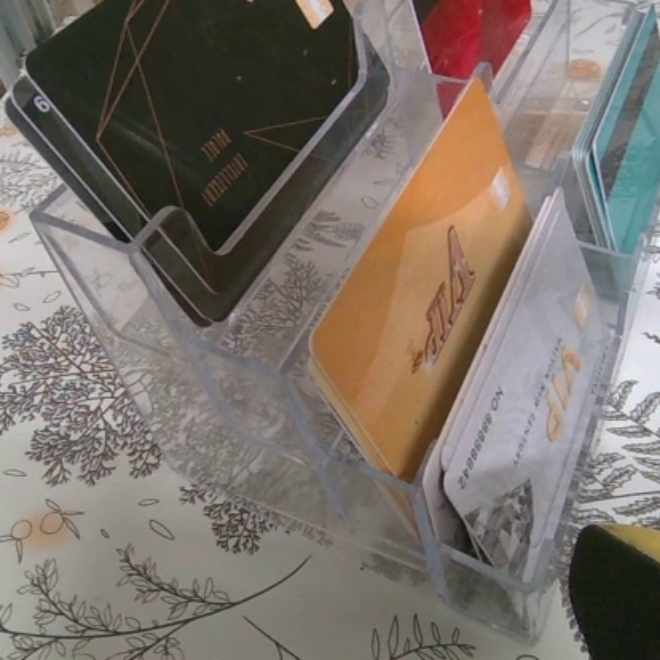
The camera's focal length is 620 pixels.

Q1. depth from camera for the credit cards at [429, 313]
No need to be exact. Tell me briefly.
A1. 12 cm from the camera.

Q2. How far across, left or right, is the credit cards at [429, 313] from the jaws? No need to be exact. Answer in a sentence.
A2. It comes to 3 cm to the right.

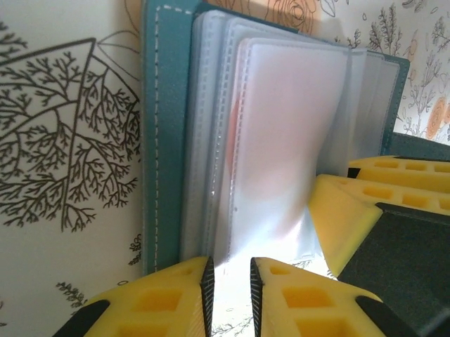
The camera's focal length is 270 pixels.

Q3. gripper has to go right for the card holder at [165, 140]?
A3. no

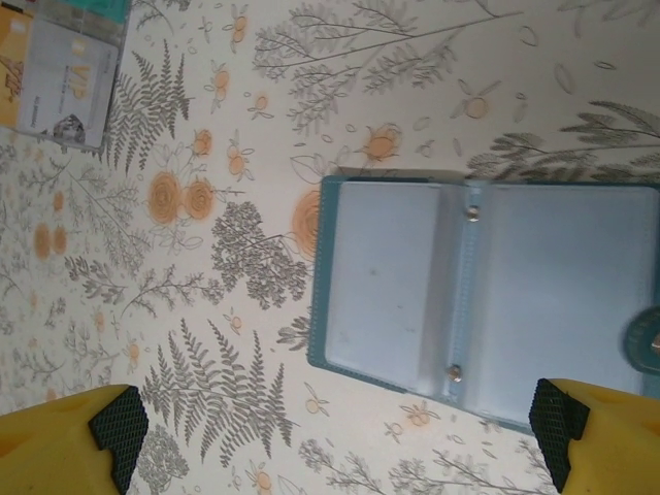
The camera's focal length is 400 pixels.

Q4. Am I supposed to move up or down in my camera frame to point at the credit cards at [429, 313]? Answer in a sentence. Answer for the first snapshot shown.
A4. It's up.

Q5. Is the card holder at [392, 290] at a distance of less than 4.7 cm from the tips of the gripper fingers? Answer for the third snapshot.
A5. no

